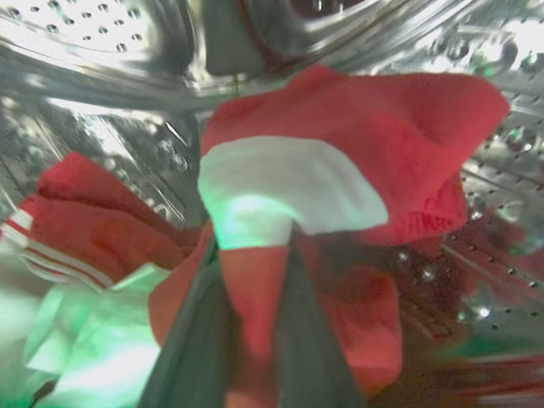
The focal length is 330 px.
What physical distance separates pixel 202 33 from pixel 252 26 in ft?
0.141

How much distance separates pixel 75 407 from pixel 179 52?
0.889 ft

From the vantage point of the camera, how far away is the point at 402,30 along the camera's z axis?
257mm

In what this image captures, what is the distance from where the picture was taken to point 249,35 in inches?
10.81

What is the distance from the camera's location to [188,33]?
10.75 inches

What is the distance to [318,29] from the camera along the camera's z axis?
269mm

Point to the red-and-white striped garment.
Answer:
(342, 124)

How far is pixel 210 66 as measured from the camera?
299mm

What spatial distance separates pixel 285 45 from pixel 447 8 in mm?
126

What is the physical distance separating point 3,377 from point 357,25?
12.30 inches

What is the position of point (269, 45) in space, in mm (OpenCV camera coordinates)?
(-3, -138, 283)

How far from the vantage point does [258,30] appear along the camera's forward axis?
27.1 cm

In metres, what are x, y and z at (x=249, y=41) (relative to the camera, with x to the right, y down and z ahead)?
(-0.020, -0.140, 0.280)

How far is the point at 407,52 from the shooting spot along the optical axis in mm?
260

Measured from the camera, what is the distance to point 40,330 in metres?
0.126
